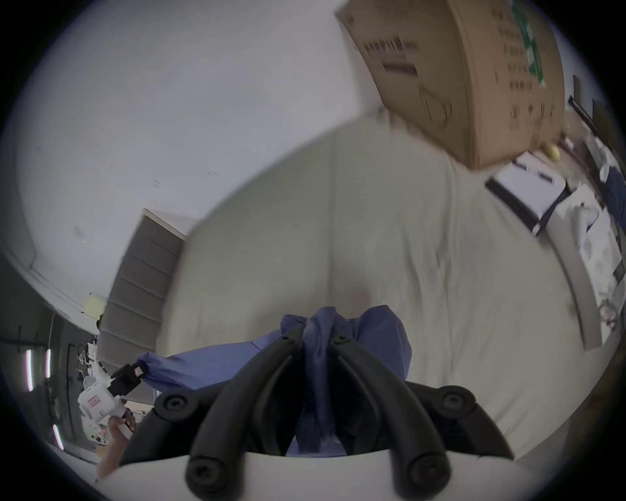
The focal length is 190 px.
Pixel 398,148 has a depth from the camera of 18 in.
Relative to the camera, pixel 281,272 sits at a depth of 18 in.
Between pixel 291,104 and pixel 411,163, the one that lies farther from the camera is pixel 291,104.
Relative to the camera, pixel 325,258 sits at a depth of 16 in.
The camera sees pixel 241,183 at a depth of 37 in.
As the crow flies, pixel 241,183 to pixel 262,125 is 14 in.
The distance between the lens and pixel 262,125 is 28 in.
